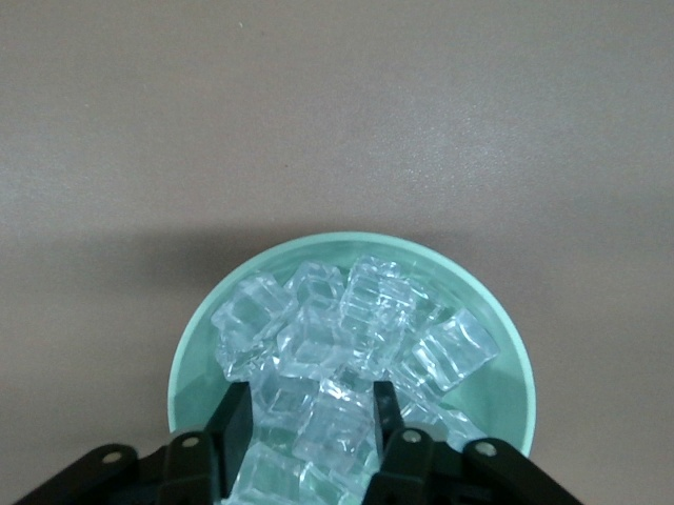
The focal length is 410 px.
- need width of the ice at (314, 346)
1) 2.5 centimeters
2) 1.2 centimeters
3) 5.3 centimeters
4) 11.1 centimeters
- 1
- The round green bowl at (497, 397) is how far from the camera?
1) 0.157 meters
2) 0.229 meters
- 1
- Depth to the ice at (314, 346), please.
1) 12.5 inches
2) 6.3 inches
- 2
